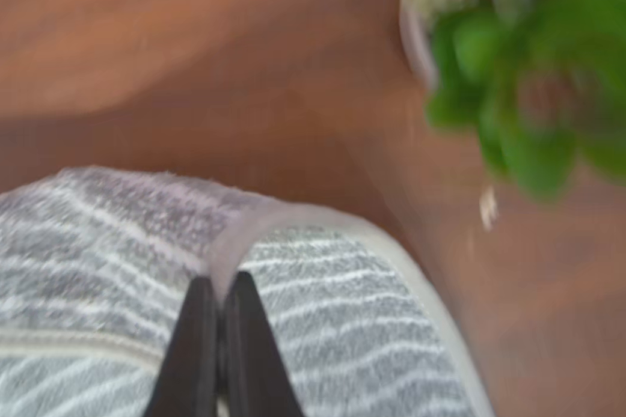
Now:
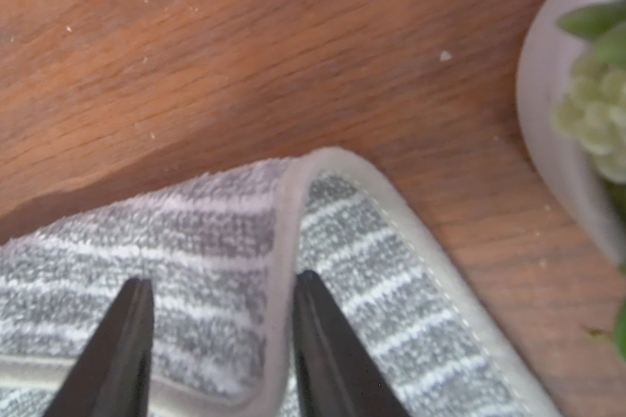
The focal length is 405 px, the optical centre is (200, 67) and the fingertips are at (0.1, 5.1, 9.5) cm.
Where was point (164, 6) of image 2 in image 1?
out of view
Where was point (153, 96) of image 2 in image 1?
[147, 13]
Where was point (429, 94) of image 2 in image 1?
[346, 15]
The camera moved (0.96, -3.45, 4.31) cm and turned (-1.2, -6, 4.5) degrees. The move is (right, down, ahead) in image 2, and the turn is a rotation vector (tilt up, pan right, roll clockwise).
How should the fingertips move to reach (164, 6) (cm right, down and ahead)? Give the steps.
Match in image 1: out of view, so can't triangulate
Depth by eye ≈ 13.8 cm
Right of the camera ≈ -1.2 cm
Down from the camera ≈ -1.9 cm
From the fingertips = (right, down, depth) - fingertips = (-1.2, -1.9, 13.8) - (0.1, 5.1, 9.5) = (-1.3, -7.0, 4.3) cm
Would the fingertips close on that exact spot? no
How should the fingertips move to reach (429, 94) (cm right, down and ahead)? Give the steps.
Match in image 1: (346, 15)
Lens distortion: small
Without the rotation = (346, 15) rotated by (1.2, 6, -4.5) degrees = (391, -10)
Disparity in y = -10 - 94 = -104 px
Pixels from centre = -10 - 67 = -77 px
Depth = (focal length * move down - pixels from centre * move ahead) / disparity = (405 * (-3.45) - (-77) * 4.31) / (-104) = (-1397.25 - (-331.87)) / (-104) = -1065.38 / (-104) = 10.2 cm
Right of the camera = (x - centre x) * depth / focal length = (429 - 200) * 10.2 / 405 = 5.8 cm
Down from the camera = (y - centre y) * depth / focal length = (94 - 67) * 10.2 / 405 = 0.7 cm
From the fingertips = (right, down, depth) - fingertips = (5.8, 0.7, 10.2) - (0.1, 5.1, 9.5) = (5.7, -4.4, 0.7) cm
Would the fingertips close on that exact spot? no
